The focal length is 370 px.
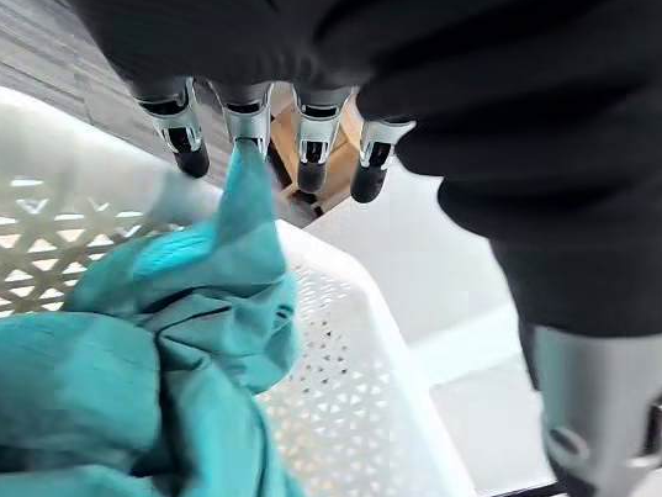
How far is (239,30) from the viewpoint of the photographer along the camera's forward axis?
0.066 meters

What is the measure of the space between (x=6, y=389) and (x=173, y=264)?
5.6 centimetres

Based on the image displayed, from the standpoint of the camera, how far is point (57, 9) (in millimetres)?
1008

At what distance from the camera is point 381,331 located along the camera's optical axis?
0.237 m

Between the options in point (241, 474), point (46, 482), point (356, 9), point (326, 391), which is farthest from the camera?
point (326, 391)

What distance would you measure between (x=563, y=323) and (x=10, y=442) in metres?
0.135

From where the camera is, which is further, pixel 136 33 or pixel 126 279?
pixel 126 279

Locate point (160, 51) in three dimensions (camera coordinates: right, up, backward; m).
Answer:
(-0.035, 0.041, -0.075)

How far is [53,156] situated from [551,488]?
0.326 meters

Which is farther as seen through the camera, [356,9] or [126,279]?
[126,279]

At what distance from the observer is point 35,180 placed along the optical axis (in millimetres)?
112

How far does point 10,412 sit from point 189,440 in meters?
0.047

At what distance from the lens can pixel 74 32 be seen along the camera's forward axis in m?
1.018

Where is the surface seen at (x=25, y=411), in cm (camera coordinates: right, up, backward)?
(-8.0, -4.3, -9.5)

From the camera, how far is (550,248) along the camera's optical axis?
5.1cm

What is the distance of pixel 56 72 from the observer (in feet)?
2.896

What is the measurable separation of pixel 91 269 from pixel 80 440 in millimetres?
61

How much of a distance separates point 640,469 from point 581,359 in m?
0.034

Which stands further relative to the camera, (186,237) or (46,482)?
(186,237)

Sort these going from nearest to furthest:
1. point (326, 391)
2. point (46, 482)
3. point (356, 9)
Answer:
point (356, 9), point (46, 482), point (326, 391)

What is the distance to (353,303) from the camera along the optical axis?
248mm

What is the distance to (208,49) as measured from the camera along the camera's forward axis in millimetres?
74

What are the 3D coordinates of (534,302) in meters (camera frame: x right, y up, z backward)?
(0.031, -0.008, -0.059)
